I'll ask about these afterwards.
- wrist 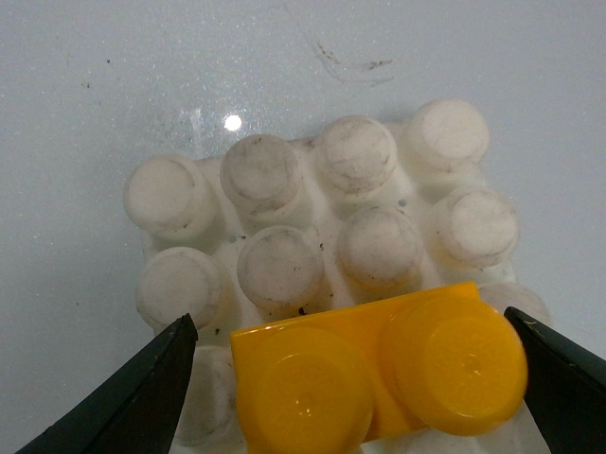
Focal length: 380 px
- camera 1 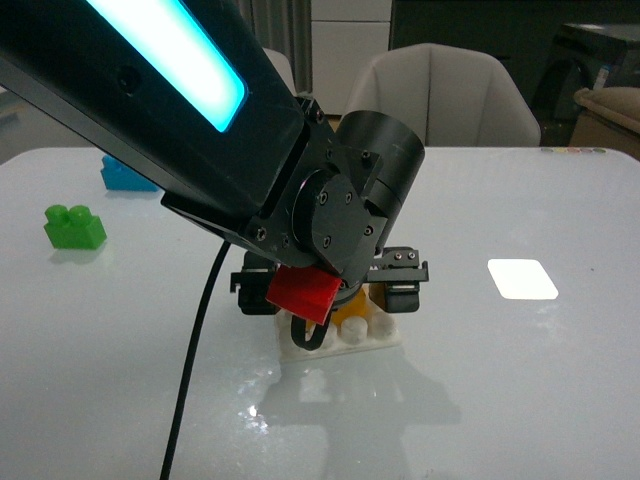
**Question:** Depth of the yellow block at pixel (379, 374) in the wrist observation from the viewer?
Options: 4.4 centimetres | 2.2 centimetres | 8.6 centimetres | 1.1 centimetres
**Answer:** 8.6 centimetres

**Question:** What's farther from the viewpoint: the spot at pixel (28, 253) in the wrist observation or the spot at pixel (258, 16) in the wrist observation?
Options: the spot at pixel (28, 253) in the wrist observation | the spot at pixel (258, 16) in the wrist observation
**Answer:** the spot at pixel (258, 16) in the wrist observation

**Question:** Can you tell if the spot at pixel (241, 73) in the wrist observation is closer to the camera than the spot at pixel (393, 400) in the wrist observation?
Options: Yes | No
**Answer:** No

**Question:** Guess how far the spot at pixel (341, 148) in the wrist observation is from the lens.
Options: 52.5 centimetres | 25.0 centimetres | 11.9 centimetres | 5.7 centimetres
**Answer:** 11.9 centimetres

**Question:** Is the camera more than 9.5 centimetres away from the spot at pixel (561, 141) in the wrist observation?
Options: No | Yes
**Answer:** Yes

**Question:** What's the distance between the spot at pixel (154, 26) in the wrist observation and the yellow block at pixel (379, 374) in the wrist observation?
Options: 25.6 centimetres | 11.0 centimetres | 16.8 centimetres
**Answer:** 16.8 centimetres

